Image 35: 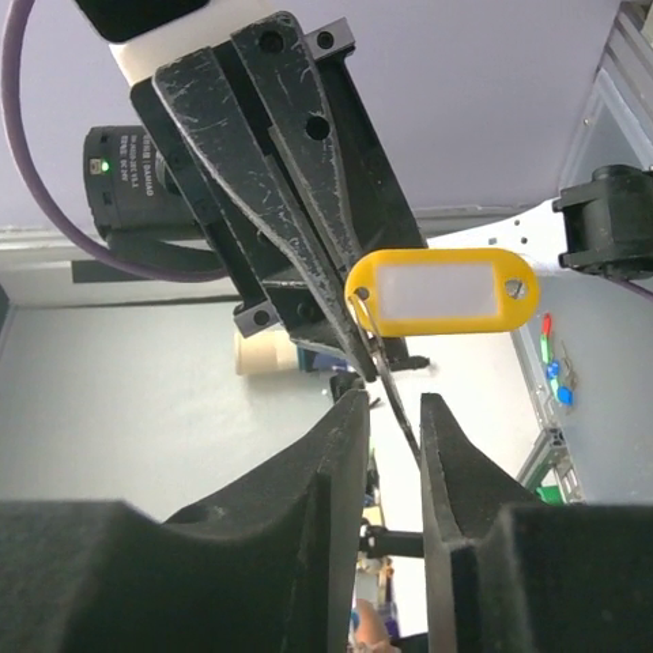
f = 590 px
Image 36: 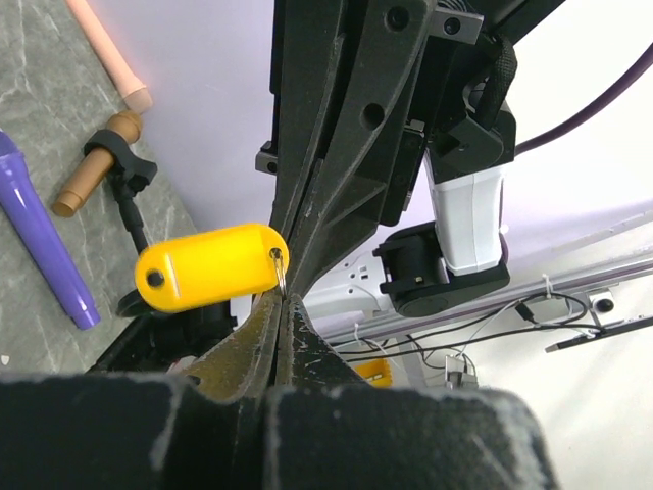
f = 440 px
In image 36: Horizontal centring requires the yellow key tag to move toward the right.
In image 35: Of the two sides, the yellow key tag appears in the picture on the right.
